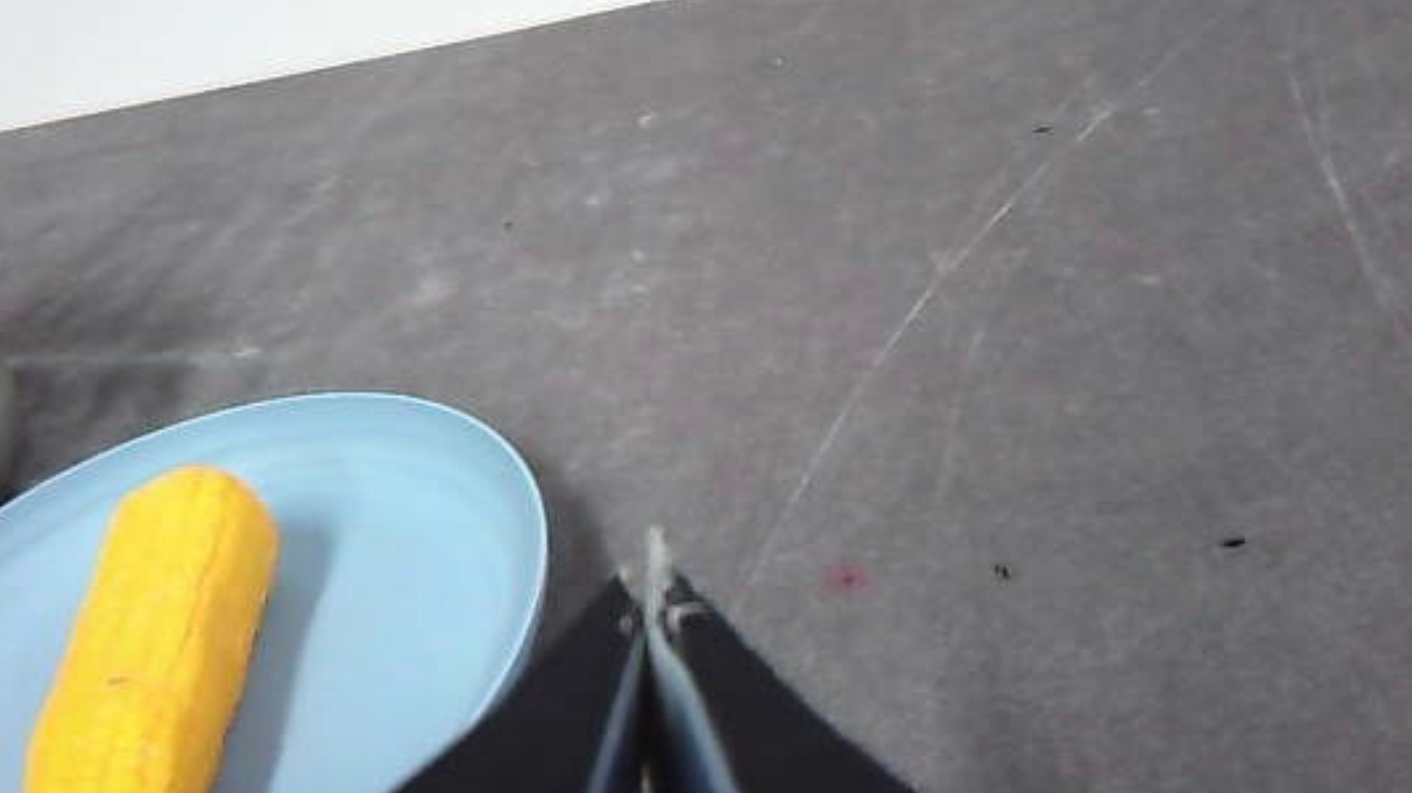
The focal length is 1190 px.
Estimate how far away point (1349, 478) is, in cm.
28.6
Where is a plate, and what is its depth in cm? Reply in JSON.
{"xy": [402, 611], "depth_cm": 31.6}
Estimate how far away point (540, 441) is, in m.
0.375
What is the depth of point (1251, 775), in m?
0.229
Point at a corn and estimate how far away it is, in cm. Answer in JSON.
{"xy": [126, 751], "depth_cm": 25.1}
